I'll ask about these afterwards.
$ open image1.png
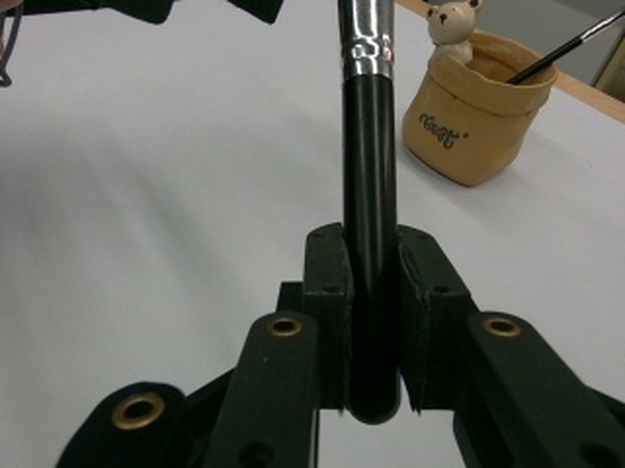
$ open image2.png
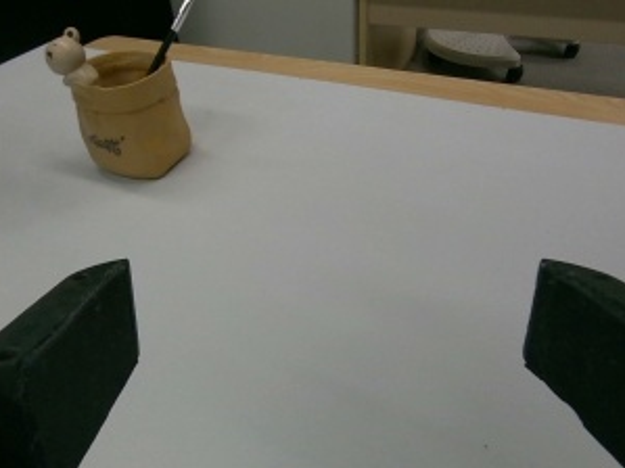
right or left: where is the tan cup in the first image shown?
right
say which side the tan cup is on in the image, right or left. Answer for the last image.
left
